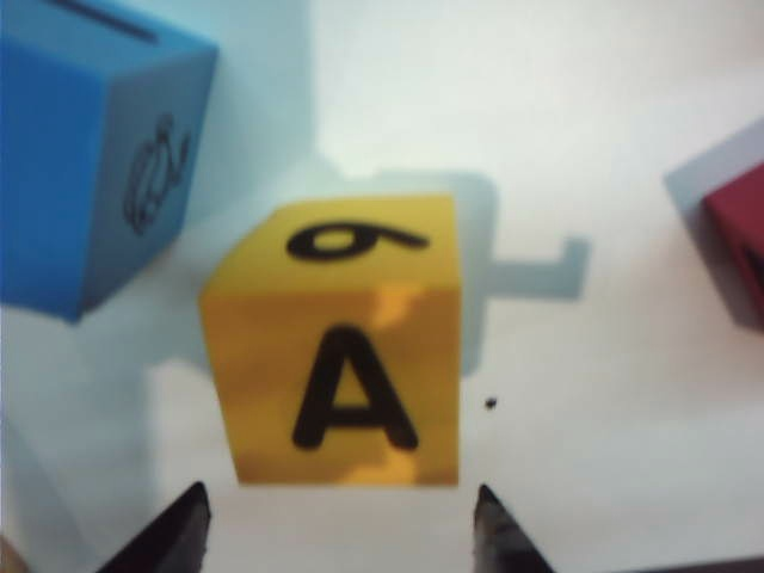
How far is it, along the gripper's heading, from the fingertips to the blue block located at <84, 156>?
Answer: 0.023 m
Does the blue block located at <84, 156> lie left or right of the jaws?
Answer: Left
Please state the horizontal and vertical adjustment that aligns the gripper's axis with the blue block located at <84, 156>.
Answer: Left by 0.041 m; up by 0.055 m
